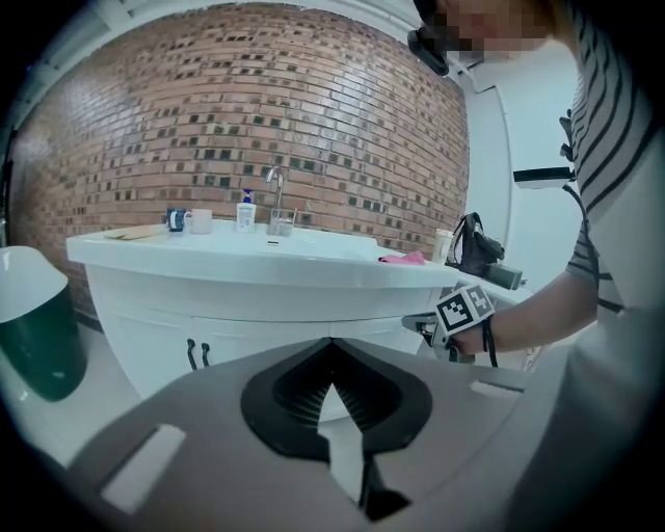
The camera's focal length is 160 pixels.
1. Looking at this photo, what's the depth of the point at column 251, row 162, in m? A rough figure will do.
0.57
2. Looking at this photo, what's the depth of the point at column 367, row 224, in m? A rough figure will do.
0.82
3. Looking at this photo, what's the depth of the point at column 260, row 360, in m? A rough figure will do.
0.07
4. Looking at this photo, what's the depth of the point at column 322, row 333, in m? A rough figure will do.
0.33
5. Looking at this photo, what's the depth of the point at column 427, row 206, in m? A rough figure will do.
0.91
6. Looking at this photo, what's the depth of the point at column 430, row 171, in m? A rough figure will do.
0.85
